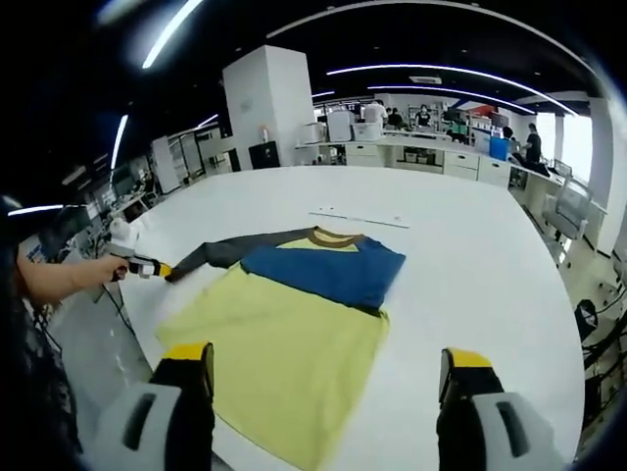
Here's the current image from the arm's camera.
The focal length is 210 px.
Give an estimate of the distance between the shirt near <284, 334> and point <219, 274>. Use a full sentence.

The shirt near <284, 334> and point <219, 274> sit about 232 mm from each other.

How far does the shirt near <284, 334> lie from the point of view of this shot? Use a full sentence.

In this image, the depth of the shirt near <284, 334> is roughly 281 mm.

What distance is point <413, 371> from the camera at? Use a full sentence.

Point <413, 371> lies at roughly 209 mm from the camera.

